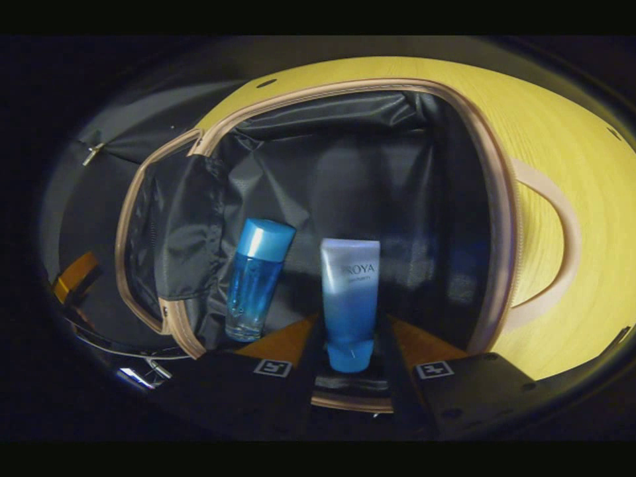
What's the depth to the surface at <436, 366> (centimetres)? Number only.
5.9
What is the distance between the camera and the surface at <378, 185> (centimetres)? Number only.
16.5
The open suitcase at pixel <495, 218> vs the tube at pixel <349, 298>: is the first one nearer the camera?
yes
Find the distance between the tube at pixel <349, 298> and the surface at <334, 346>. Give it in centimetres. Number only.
4.8
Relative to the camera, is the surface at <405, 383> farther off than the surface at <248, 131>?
no
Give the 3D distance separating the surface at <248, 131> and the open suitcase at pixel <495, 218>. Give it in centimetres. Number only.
24.9
